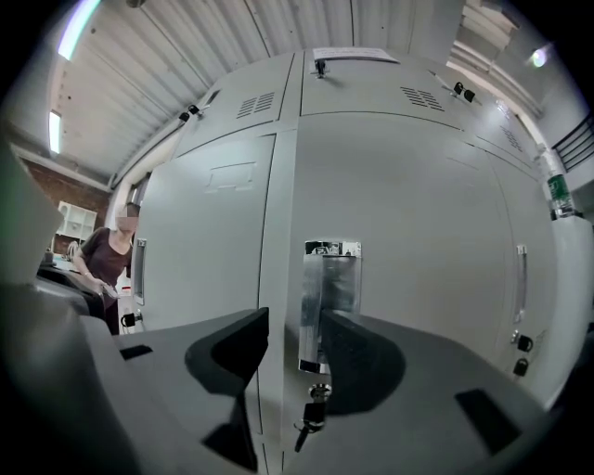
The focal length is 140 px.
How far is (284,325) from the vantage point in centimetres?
11.2

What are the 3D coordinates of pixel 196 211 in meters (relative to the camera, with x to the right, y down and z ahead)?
(-0.127, -0.037, 0.155)

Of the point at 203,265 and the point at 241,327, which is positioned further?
the point at 203,265

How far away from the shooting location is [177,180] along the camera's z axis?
0.606 feet

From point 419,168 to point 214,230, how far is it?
0.23 metres

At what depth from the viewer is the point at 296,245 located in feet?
0.40

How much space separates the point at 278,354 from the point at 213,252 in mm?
121

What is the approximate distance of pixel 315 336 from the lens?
114mm

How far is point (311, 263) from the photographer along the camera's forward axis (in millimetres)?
112

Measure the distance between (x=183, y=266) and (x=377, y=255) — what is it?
0.683 ft

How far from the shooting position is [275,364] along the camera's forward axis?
10.6 centimetres

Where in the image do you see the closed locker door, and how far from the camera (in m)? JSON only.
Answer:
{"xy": [427, 233], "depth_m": 0.096}

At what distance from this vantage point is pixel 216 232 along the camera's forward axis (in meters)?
0.14

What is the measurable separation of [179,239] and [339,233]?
192mm

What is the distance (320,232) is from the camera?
0.388 ft

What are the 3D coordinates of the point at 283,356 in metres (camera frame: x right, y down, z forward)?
(-0.012, 0.107, 0.107)

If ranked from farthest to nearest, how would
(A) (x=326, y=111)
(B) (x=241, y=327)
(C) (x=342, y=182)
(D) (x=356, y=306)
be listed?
1. (A) (x=326, y=111)
2. (C) (x=342, y=182)
3. (D) (x=356, y=306)
4. (B) (x=241, y=327)

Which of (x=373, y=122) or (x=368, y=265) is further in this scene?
(x=373, y=122)
